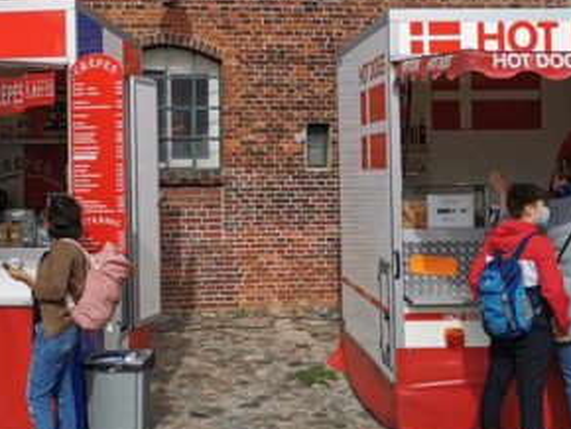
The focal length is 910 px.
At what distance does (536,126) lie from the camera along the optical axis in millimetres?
8565

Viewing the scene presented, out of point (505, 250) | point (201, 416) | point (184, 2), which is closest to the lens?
point (505, 250)

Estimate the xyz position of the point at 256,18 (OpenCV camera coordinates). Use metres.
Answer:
(-0.37, -2.54, 11.63)

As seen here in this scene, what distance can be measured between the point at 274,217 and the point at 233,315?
1357 mm

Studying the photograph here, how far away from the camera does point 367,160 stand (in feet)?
22.9

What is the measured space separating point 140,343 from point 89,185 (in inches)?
78.6

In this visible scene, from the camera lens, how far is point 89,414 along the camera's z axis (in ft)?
20.7

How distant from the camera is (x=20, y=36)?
6179 mm

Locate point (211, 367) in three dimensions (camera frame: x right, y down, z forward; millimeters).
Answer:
(-703, 1424, 8712)

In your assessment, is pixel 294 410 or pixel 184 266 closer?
pixel 294 410

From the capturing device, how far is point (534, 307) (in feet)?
18.0

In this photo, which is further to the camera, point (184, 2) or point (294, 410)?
point (184, 2)

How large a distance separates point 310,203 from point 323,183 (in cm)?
32

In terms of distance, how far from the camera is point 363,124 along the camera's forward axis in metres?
7.10

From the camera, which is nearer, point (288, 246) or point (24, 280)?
point (24, 280)

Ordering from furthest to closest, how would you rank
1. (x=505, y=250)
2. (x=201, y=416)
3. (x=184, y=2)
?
(x=184, y=2) > (x=201, y=416) > (x=505, y=250)

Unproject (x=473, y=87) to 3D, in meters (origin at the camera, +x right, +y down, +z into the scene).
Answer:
(1.70, -1.16, 8.32)

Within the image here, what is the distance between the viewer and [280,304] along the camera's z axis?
468 inches

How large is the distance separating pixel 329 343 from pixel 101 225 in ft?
13.3

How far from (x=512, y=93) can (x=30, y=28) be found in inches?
176

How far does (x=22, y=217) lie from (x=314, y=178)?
578cm

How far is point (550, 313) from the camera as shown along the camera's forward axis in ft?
18.1

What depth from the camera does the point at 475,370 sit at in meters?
6.33
